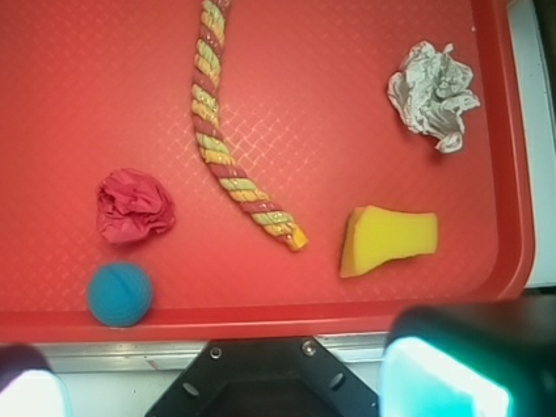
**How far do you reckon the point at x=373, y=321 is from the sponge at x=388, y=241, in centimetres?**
5.3 cm

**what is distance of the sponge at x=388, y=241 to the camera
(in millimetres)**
294 mm

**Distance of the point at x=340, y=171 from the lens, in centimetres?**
30.8 cm

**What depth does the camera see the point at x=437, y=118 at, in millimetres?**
300 mm

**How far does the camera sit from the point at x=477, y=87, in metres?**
0.324 m

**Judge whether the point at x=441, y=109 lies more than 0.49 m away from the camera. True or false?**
False

